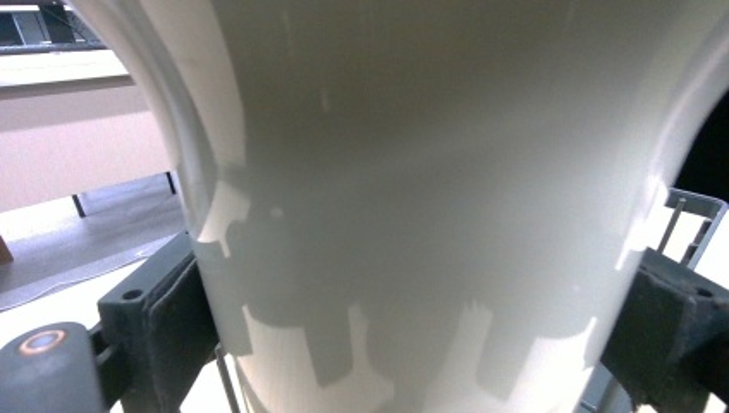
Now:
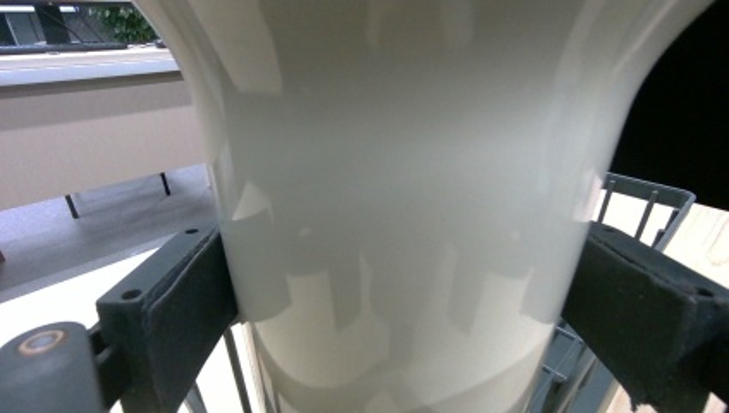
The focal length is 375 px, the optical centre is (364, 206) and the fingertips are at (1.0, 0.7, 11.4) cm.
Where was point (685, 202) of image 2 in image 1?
[716, 211]
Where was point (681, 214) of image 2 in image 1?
[714, 225]
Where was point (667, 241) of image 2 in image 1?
[700, 257]
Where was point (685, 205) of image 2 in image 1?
[717, 215]
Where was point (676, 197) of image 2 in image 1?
[705, 205]
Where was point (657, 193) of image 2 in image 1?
[685, 201]
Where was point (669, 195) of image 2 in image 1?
[699, 203]
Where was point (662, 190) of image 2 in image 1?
[694, 198]
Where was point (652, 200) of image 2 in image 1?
[679, 209]
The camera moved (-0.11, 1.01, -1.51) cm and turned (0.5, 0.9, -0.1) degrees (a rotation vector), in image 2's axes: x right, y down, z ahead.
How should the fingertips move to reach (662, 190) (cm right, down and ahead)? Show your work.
Same point in image 1: (694, 198)
Lens distortion: small
Without the rotation = (694, 198) rotated by (-0.5, -0.9, 0.1) degrees = (684, 202)
Disparity in x = 684 − 662 = 22 px
Pixels from centre = 684 − 364 = 320 px
Depth = (focal length × move right − pixels from centre × move ahead) ÷ disparity = (375 × (-0.11) − 320 × (-1.51)) ÷ 22 = (-41.25 − (-483.2)) ÷ 22 = 441.95 ÷ 22 = 20.1 cm
Right of the camera ≈ 16.2 cm
Down from the camera ≈ -0.9 cm
Offset = (right, down, depth) − fingertips = (16.2, -0.9, 20.1) − (1.0, 0.7, 11.4) = (15.2, -1.6, 8.7) cm
Between the fingers? no
